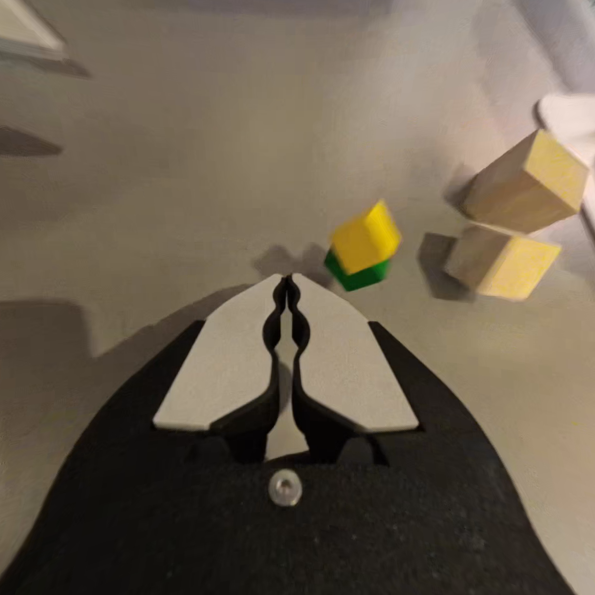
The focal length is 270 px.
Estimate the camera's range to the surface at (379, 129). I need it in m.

About 0.234 metres.

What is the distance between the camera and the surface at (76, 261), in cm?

About 14.5 centimetres.

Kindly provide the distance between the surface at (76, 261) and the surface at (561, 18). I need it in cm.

About 62.9 centimetres.

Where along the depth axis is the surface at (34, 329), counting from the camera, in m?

About 0.132 metres.

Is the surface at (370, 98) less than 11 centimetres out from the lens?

No.

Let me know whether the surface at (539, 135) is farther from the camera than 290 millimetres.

No.

